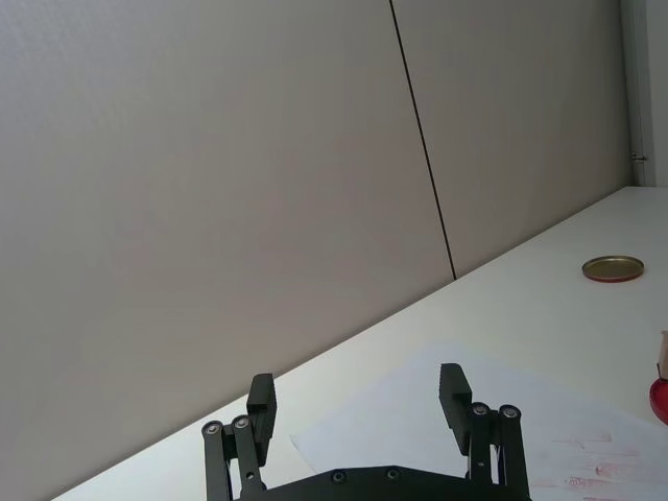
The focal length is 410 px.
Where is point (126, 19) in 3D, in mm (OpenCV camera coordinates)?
(-199, -214, 387)

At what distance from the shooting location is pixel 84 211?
0.39 meters

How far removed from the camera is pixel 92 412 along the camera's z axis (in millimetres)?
417

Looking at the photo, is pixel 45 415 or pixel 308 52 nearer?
pixel 45 415

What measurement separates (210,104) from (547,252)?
52.2cm

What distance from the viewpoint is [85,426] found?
41.5 centimetres

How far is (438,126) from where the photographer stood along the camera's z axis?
57.7 centimetres

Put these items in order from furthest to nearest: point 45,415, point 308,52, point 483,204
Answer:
1. point 483,204
2. point 308,52
3. point 45,415

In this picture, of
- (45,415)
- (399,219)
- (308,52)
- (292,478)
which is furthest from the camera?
(399,219)

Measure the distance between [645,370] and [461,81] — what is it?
422mm

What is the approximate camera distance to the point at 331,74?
1.616 ft

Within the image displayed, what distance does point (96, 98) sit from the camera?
38.4 centimetres

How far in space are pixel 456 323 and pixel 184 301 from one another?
32.3cm

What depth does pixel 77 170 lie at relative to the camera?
1.262 ft

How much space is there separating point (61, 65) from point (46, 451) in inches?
14.54

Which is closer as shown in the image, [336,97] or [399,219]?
[336,97]

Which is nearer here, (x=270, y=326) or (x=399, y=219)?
(x=270, y=326)

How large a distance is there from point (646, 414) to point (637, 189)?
614 mm

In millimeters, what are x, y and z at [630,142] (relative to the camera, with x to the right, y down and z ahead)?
(570, -197, 786)

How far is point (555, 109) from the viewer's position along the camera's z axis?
68.2cm

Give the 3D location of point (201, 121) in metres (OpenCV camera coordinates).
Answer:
(-0.141, -0.129, 0.432)

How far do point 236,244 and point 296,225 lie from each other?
0.08 meters

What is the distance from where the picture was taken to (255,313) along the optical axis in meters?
0.49
